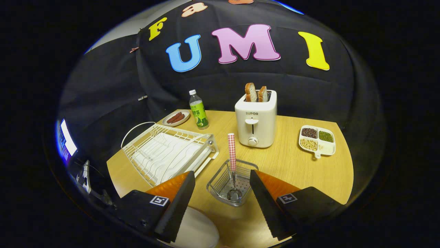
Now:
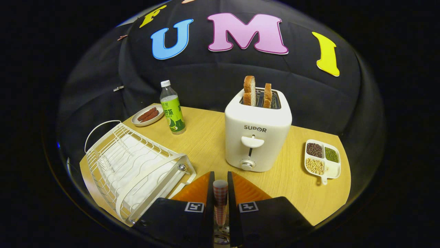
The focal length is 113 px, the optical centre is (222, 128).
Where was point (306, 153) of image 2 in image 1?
[301, 135]
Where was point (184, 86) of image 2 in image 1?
[204, 93]
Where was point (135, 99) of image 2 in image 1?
[159, 107]
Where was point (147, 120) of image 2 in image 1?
[176, 122]
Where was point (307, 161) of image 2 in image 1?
[302, 141]
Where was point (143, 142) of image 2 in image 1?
[177, 135]
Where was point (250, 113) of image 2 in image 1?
[250, 106]
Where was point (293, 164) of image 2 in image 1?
[289, 143]
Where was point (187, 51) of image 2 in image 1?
[201, 64]
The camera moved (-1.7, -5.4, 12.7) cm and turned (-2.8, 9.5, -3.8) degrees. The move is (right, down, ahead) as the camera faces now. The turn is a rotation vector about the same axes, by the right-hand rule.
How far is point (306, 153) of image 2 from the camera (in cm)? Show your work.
Same point in image 1: (301, 135)
Lens distortion: too large to triangulate
Depth ≈ 24.5 cm
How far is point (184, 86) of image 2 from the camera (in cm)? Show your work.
Same point in image 1: (204, 93)
Lens distortion: too large to triangulate
Depth ≈ 53.0 cm
